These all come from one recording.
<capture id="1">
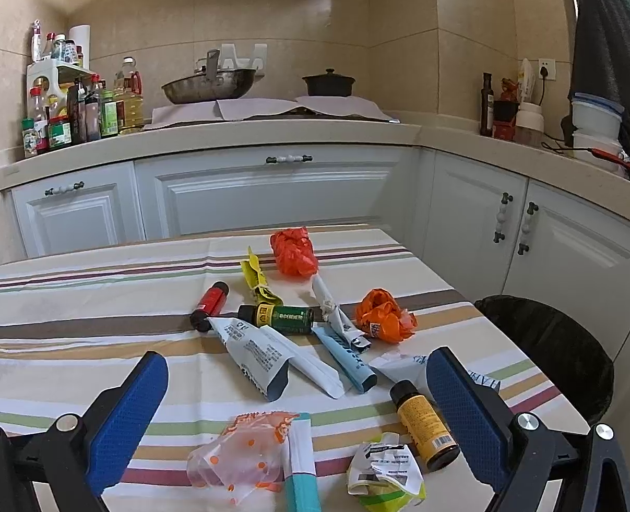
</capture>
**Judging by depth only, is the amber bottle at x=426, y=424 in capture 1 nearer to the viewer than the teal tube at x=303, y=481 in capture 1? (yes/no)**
No

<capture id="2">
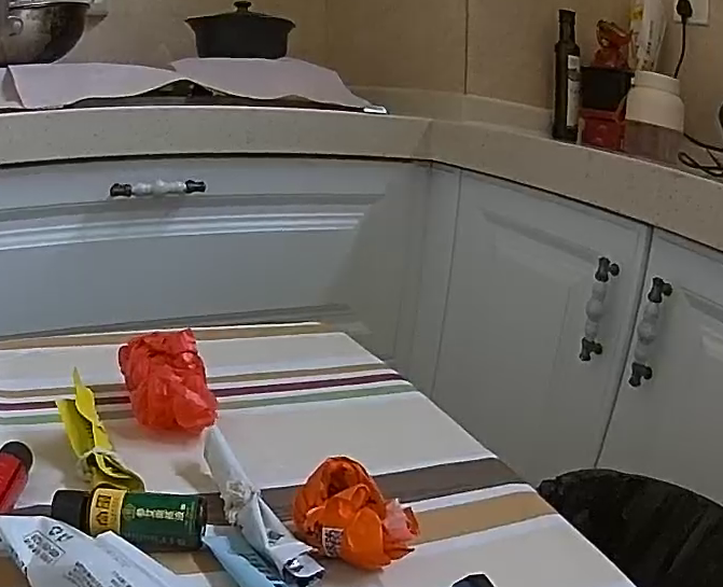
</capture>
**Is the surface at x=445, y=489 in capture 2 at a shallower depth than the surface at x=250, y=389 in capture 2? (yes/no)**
Yes

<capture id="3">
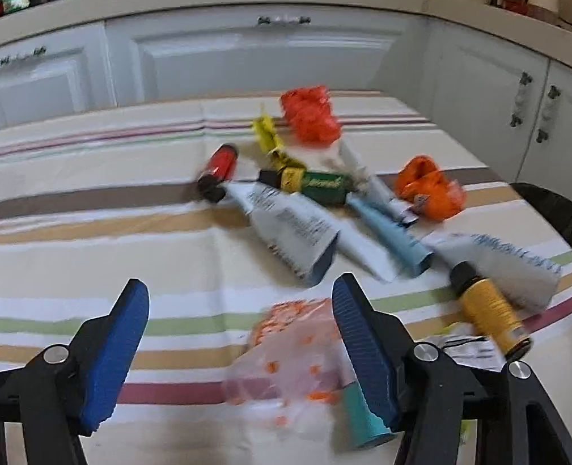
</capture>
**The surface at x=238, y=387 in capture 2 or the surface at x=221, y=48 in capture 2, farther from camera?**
The surface at x=221, y=48 in capture 2

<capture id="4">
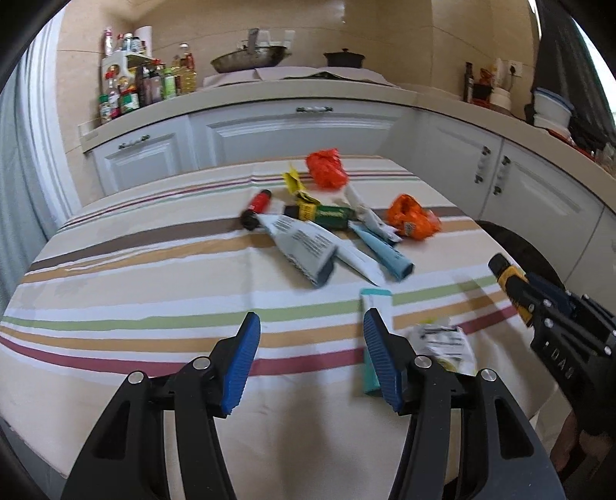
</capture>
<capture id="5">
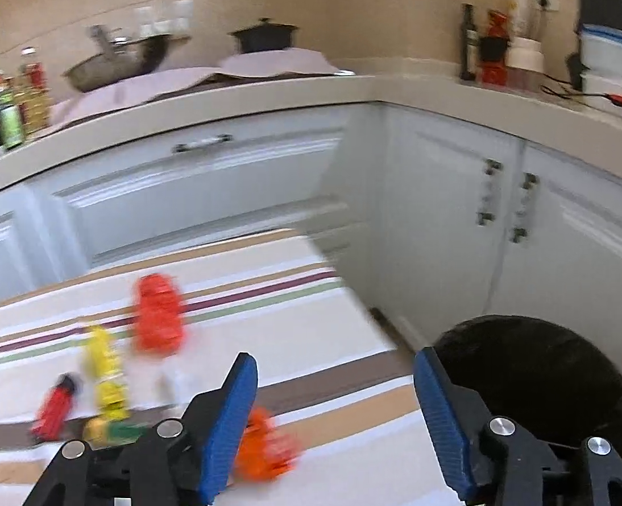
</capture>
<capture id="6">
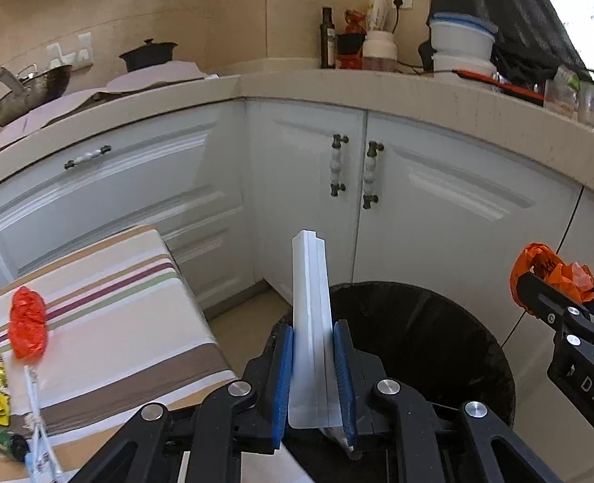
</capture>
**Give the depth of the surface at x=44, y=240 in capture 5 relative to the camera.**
594 mm

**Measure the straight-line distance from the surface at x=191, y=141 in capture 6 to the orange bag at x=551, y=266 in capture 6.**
724 mm

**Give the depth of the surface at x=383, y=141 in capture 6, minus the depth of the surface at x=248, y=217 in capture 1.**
-405 mm

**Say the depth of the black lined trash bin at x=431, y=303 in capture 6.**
326 mm

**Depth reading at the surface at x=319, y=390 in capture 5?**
238 mm

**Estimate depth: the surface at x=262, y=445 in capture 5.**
174 mm

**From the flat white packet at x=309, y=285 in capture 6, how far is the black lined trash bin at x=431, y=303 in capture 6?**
260 mm

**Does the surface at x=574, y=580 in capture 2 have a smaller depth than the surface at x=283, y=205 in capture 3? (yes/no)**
No

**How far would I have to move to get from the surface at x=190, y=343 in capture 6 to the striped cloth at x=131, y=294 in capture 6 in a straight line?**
97 mm

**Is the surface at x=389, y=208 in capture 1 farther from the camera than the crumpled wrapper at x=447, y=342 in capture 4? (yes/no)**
Yes

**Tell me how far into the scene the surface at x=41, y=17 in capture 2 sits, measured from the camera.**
830 mm

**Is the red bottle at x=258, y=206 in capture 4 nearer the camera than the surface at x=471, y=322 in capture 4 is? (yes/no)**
No

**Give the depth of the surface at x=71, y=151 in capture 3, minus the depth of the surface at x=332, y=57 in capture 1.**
-881 mm

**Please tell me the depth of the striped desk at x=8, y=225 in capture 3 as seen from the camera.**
224 mm

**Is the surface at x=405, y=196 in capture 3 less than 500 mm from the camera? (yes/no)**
Yes

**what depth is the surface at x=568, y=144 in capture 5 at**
348 mm

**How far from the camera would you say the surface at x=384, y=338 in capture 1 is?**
272 mm

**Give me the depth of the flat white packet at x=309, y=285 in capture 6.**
131 mm

